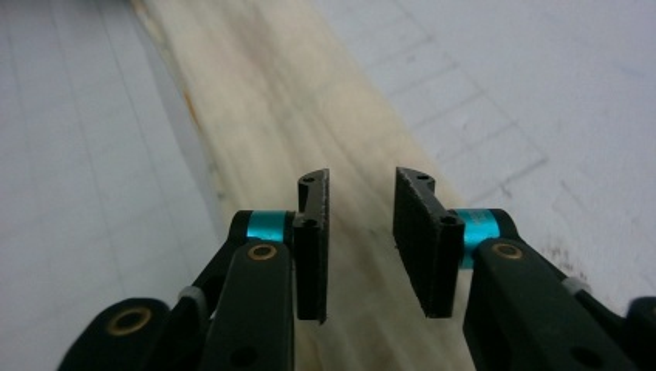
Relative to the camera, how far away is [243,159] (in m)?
0.142

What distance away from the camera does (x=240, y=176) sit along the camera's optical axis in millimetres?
139

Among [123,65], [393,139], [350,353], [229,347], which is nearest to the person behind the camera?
[229,347]

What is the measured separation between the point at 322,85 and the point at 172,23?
0.094 m

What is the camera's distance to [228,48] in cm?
17.0

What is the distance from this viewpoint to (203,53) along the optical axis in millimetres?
170

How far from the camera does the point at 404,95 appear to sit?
0.499ft

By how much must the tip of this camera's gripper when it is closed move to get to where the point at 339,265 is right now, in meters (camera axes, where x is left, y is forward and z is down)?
(0.005, 0.009, 0.022)

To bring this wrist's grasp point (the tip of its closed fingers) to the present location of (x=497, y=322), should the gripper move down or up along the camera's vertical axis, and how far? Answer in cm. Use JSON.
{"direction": "down", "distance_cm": 1.7}

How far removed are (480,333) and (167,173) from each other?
12.8 cm

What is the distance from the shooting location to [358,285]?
4.64 inches

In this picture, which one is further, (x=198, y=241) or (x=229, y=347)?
(x=198, y=241)

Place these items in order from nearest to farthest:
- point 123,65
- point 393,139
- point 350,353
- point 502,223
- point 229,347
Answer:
point 229,347 < point 502,223 < point 350,353 < point 393,139 < point 123,65

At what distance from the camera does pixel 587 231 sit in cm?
12.2

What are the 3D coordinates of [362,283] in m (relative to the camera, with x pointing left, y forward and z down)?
(-0.012, 0.118, 0.035)

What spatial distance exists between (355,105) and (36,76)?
16.2 cm

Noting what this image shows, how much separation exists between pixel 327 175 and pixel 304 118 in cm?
6.0

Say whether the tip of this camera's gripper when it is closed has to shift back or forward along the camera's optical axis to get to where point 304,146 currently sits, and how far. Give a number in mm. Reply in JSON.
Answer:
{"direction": "forward", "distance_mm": 31}

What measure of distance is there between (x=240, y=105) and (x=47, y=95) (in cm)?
9.8

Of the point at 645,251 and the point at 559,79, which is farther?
the point at 559,79

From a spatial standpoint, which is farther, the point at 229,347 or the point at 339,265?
the point at 339,265

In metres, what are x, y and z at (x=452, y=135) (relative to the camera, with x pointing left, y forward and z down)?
(-0.053, 0.142, -0.021)

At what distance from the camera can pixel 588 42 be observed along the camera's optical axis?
0.160 metres

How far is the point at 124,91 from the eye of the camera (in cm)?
16.2

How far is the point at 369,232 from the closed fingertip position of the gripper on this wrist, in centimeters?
1.9

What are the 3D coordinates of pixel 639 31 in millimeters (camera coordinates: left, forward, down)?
(-150, 161, -74)

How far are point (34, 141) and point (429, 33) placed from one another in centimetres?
19.3
